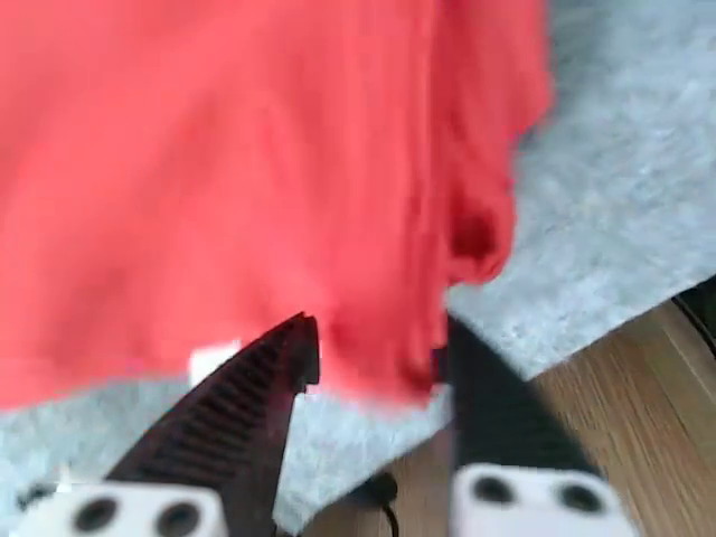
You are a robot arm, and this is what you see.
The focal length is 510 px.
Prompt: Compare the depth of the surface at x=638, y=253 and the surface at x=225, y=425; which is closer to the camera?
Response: the surface at x=225, y=425

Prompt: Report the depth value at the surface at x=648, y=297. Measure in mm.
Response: 130mm

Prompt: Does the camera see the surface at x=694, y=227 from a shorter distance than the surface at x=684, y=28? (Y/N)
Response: N

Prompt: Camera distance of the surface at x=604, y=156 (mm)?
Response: 113mm

